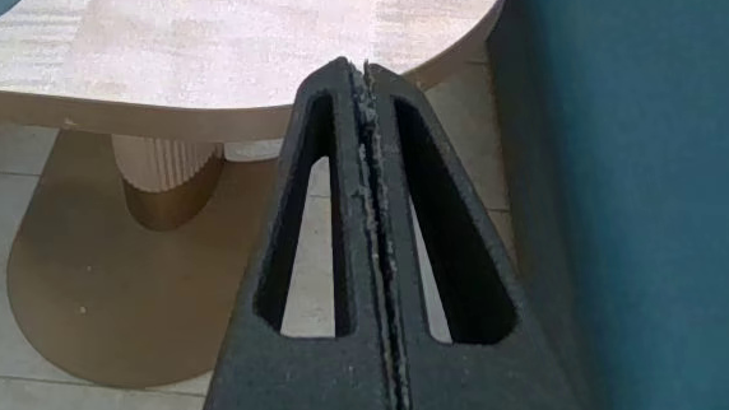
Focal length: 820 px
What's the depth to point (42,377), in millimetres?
Around 998 millimetres
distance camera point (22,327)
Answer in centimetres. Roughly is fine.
Around 104 centimetres
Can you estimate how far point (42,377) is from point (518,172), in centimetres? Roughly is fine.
Around 63 centimetres
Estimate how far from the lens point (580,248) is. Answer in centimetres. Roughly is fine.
Around 73 centimetres
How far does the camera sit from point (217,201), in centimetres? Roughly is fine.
Around 117 centimetres
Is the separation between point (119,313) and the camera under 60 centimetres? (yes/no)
No
